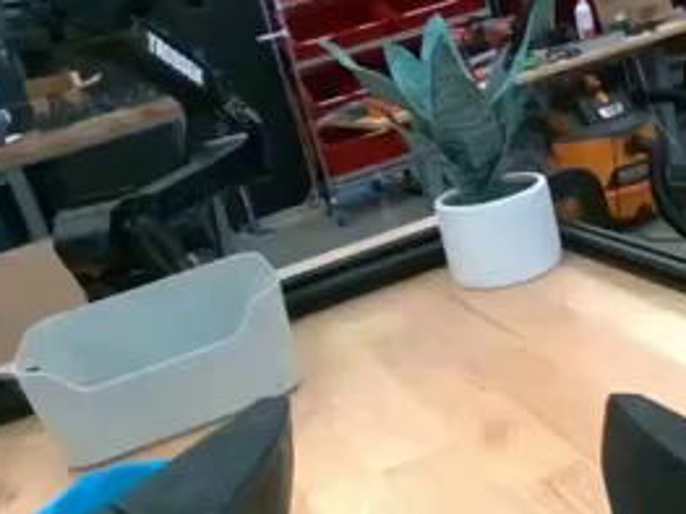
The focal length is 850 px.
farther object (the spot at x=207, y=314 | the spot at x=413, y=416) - the spot at x=207, y=314
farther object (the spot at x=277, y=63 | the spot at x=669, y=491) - the spot at x=277, y=63
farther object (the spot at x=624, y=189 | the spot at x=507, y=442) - the spot at x=624, y=189
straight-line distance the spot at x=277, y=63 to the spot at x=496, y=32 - 140.0 cm
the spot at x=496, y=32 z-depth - 366.4 cm
